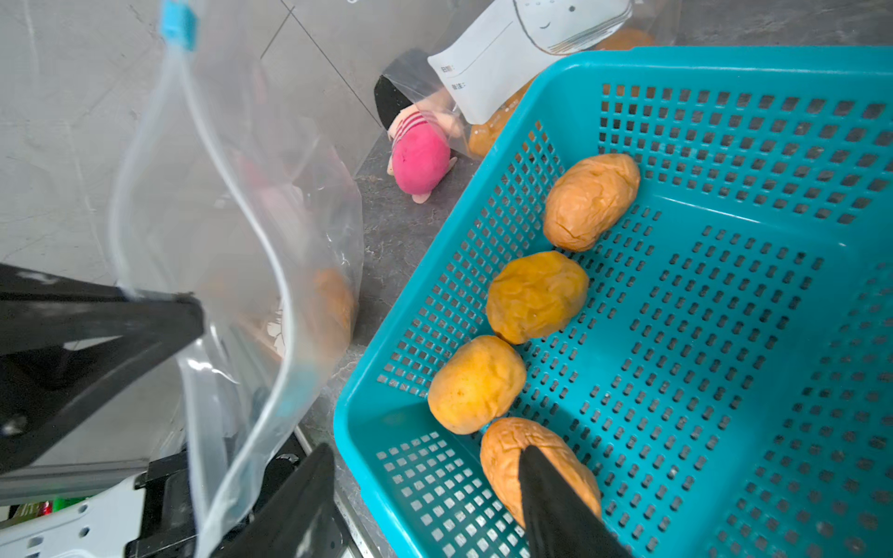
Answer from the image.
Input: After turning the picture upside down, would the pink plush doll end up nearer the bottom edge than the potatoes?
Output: yes
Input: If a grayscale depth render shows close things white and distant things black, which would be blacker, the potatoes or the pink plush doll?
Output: the pink plush doll
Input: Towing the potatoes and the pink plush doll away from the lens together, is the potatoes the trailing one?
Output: yes
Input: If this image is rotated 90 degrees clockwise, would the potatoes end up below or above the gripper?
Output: below
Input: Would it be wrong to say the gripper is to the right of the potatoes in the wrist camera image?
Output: yes
